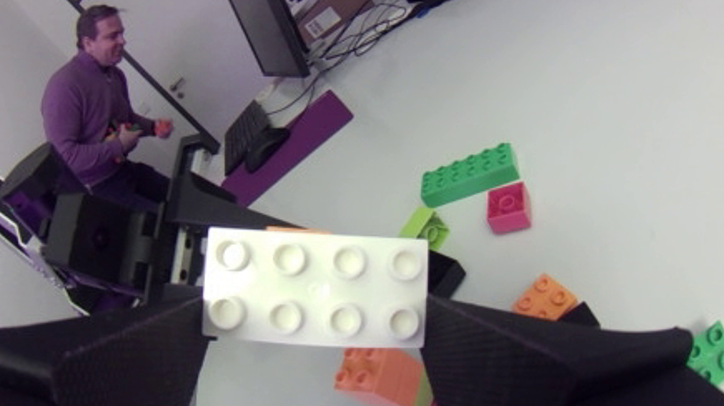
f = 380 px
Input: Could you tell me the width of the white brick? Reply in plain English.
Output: In reality, the white brick is 35 millimeters wide.
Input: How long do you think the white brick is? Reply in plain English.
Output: The longest visible dimension of the white brick is 70 millimeters.
